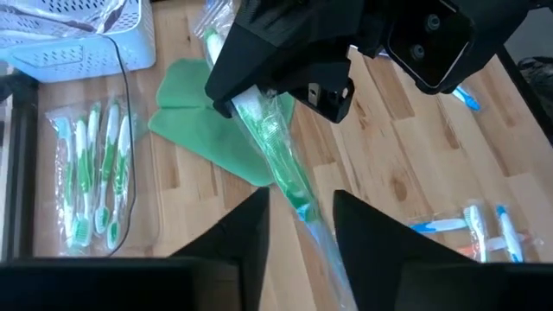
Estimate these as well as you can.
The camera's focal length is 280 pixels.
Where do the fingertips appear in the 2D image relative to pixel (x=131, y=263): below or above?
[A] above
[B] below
A

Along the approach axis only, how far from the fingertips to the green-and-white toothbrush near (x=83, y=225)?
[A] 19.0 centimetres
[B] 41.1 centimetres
A

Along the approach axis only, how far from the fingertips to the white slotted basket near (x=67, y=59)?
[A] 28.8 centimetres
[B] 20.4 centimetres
A

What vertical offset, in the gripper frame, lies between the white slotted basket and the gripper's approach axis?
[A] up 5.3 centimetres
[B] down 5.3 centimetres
A

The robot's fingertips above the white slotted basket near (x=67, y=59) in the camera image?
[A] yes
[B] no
B

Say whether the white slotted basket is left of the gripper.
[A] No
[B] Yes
B

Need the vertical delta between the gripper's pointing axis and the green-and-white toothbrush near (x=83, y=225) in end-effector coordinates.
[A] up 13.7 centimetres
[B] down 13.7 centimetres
B

